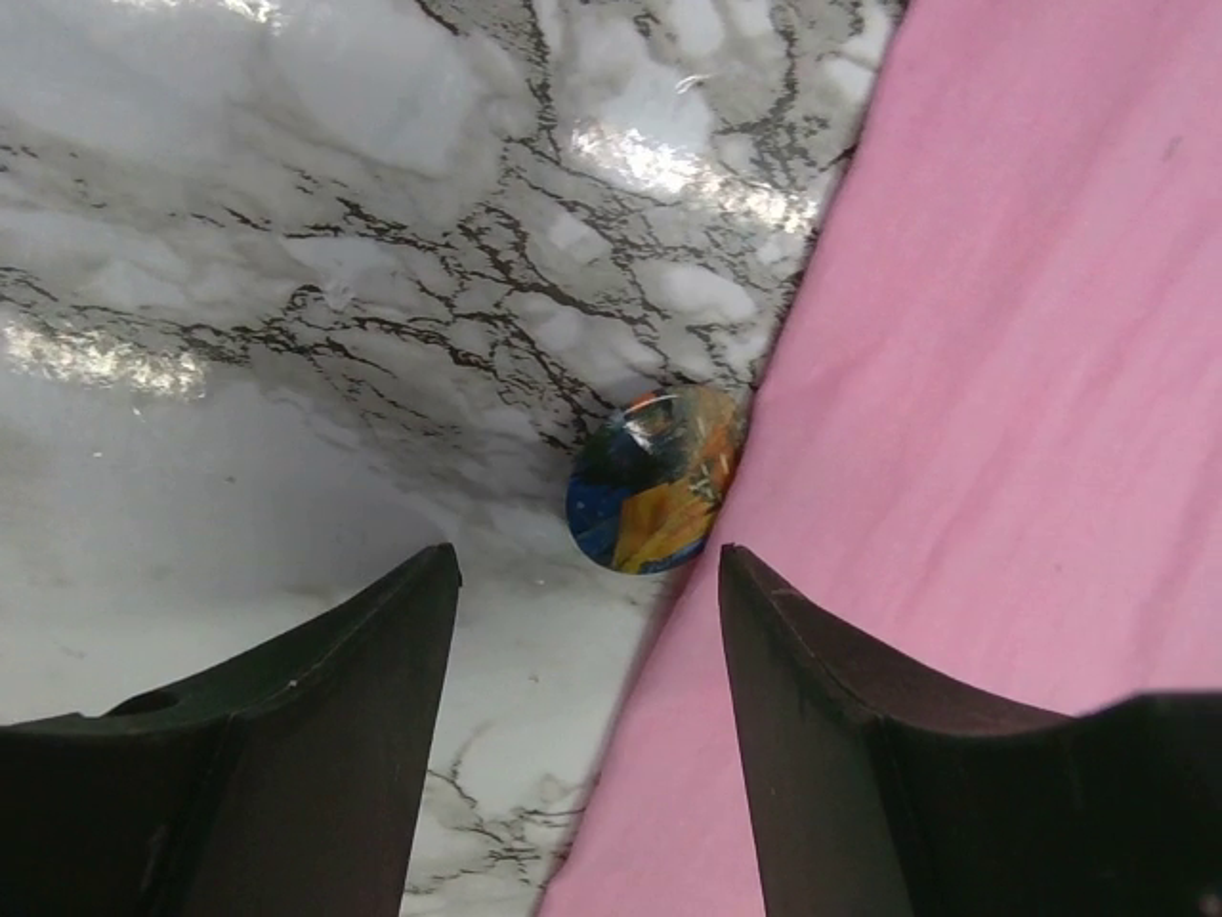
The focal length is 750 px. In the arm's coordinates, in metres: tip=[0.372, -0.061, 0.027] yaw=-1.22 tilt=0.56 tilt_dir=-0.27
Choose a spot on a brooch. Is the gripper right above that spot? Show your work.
Brooch: at (657, 482)
Where the gripper would land: (575, 547)
Gap right in the picture ≈ 0.018 m
Gap up in the picture ≈ 0.014 m
Picture right, in the arm's axes = (cos(yaw), sin(yaw)) = (cos(-1.22), sin(-1.22)) = (0.344, -0.939)
Picture up, in the arm's axes = (-sin(yaw), cos(yaw)) = (0.939, 0.344)
Move = gap right · picture right + gap up · picture up = 0.018 · (0.344, -0.939) + 0.014 · (0.939, 0.344) = (0.019, -0.012) m
New position = tip + move = (0.372, -0.061) + (0.019, -0.012) = (0.391, -0.073) m
Distance to move = √(0.019² + (-0.012)²) = 0.022 m
Lined up (within 0.02 m)? 0.022 ≥ 0.02, so no
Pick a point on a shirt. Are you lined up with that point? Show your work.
Shirt: at (993, 383)
Where the gripper would land: (575, 547)
Gap right in the picture ≈ 0.104 m
Gap up in the picture ≈ 0.024 m
Picture right, in the arm's axes = (cos(yaw), sin(yaw)) = (cos(-1.22), sin(-1.22)) = (0.344, -0.939)
Picture up, in the arm's axes = (-sin(yaw), cos(yaw)) = (0.939, 0.344)
Move = gap right · picture right + gap up · picture up = 0.104 · (0.344, -0.939) + 0.024 · (0.939, 0.344) = (0.058, -0.089) m
New position = tip + move = (0.372, -0.061) + (0.058, -0.089) = (0.430, -0.150) m
Distance to move = √(0.058² + (-0.089)²) = 0.106 m
Lined up (within 0.02 m)? 0.106 ≥ 0.02, so no
